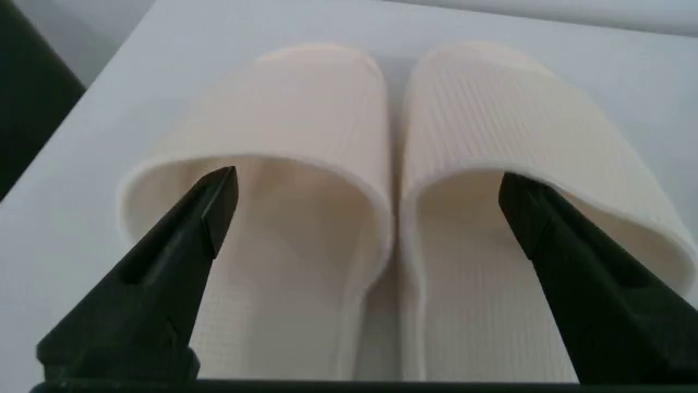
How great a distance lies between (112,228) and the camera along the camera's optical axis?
0.185 m

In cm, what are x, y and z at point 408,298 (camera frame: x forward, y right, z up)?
(16.3, 2.8, -4.7)

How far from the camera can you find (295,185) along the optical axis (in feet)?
0.649

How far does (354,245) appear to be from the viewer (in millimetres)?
181

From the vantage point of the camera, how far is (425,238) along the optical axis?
7.16 inches

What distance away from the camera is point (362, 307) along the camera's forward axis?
0.532 feet

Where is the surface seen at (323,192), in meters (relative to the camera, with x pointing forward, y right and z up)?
(0.197, -0.013, 0.001)

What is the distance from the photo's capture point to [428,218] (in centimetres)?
18.8

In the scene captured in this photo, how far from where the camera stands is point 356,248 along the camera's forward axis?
0.588 feet

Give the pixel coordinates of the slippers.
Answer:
(326, 130)

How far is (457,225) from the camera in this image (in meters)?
0.187
